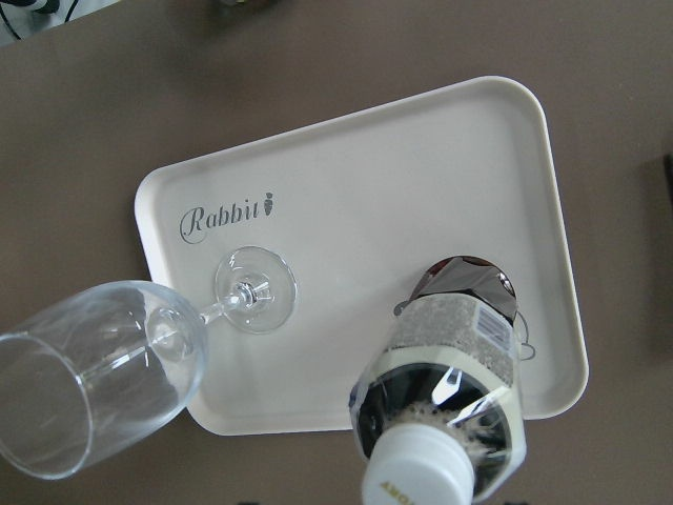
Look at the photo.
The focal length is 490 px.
Give the depth of the surface at (x=49, y=346) relative to the camera.
Answer:
18.7 cm
How far from the camera would you say the surface at (x=447, y=182) is?
Answer:
32.1 cm
Depth estimate for the surface at (x=212, y=365), please.
Answer:
40.3 cm
Need depth of the surface at (x=263, y=134) from the camera.
Answer:
35.6 cm
How far back from the lens is the surface at (x=417, y=58)?
Answer:
31.4 cm
